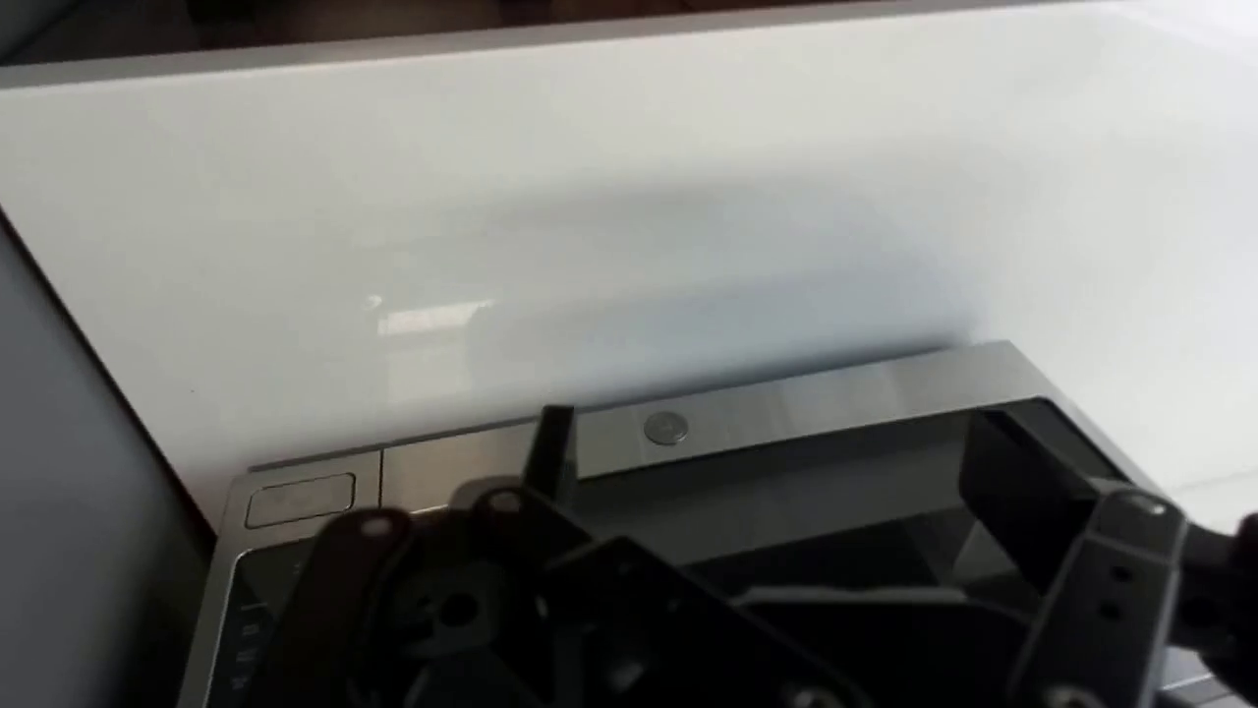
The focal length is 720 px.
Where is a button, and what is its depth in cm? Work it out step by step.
Location: (312, 498)
Opposite edges: (248, 509), (352, 491)
Size in pixels = sqrt((352 - 248)**2 + (509 - 491)**2) = 106 px
Actual size ~ 6.9 cm
Depth = focal length * actual size / size in pixels = 720 * 6.9 / 106 = 46.9 cm
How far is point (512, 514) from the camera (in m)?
0.11
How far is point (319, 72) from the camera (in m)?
0.35
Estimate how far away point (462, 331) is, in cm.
47.4
